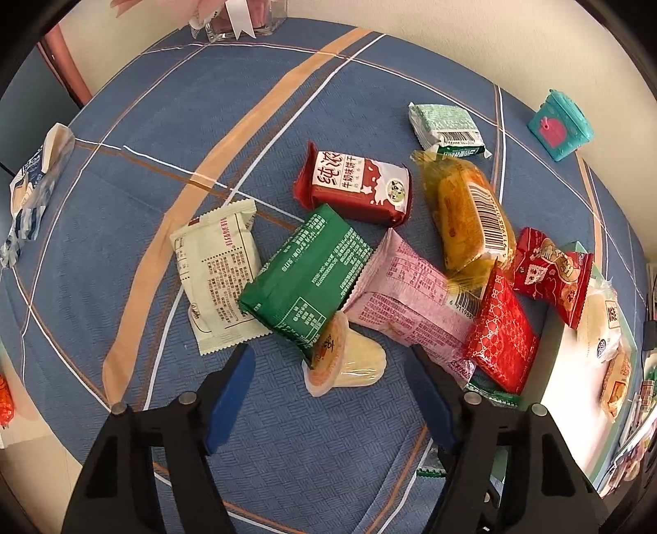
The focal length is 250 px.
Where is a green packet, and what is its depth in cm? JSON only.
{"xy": [306, 280], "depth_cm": 12.7}
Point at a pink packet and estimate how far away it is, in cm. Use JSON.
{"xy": [402, 297], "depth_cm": 12.7}
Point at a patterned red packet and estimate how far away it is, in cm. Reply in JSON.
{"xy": [544, 262], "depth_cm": 13.8}
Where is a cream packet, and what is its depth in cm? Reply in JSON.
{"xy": [217, 256], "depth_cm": 14.0}
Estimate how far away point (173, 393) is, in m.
0.137
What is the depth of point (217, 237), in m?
0.142
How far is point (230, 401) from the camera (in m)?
0.077
